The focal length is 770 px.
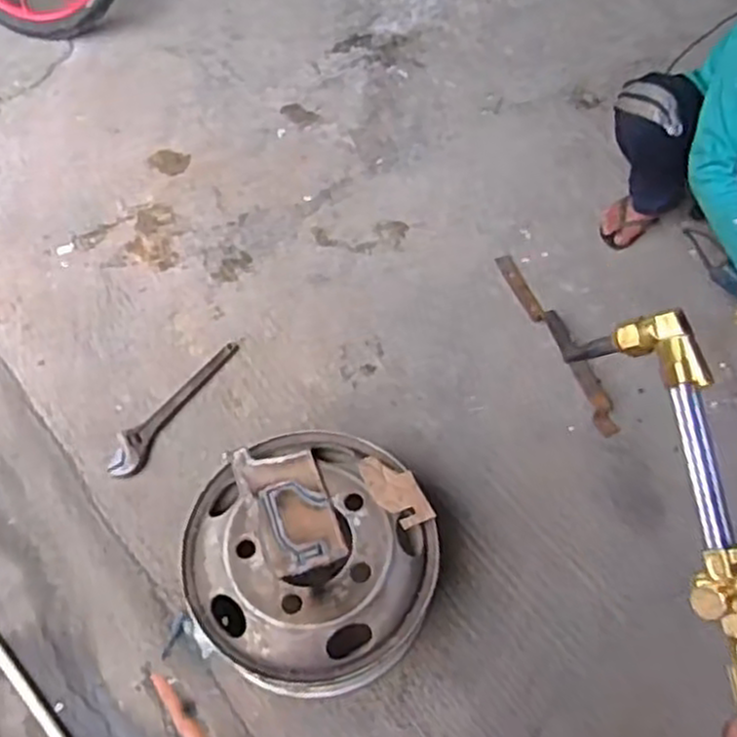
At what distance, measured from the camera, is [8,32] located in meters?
2.386

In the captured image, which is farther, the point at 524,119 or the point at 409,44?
the point at 409,44

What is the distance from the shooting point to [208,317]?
1847 mm

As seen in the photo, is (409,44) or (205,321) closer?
(205,321)

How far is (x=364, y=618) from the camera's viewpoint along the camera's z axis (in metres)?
1.287

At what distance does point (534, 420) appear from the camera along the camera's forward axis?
5.547 feet

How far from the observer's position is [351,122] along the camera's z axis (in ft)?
7.188

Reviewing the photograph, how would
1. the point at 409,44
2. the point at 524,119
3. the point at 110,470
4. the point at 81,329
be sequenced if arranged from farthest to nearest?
the point at 409,44 > the point at 524,119 > the point at 81,329 > the point at 110,470

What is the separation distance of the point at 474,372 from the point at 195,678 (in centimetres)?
85.4

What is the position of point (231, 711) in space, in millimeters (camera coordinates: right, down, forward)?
(-247, 618, 1393)

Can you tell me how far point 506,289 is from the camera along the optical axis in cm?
188.6

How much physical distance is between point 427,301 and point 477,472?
45.8 cm

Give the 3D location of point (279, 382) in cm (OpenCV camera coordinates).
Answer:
(-20.2, 3.2, 175.0)

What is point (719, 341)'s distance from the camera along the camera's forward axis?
1.794 metres

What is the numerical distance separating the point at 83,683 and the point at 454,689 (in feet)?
2.222

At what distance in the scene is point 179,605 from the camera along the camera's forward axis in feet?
4.883

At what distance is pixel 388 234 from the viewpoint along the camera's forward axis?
6.471 feet

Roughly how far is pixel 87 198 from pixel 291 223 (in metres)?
0.570

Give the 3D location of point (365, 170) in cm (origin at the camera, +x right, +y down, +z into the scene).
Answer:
(-0.9, -53.5, 208.2)

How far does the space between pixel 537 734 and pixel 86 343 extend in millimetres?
1259

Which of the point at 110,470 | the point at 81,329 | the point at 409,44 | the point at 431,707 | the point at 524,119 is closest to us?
the point at 431,707

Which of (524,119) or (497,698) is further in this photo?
(524,119)

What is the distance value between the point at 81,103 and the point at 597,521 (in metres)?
1.834
